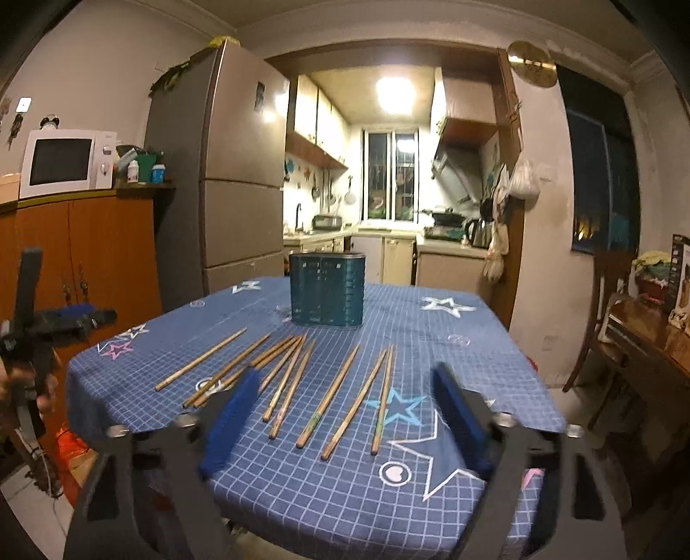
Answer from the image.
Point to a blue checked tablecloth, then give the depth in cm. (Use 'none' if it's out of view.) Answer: <453, 336>, 46.7 centimeters
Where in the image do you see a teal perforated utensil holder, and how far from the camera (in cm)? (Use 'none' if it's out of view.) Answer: <327, 289>, 49.5 centimeters
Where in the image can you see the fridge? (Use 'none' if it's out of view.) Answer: <233, 181>
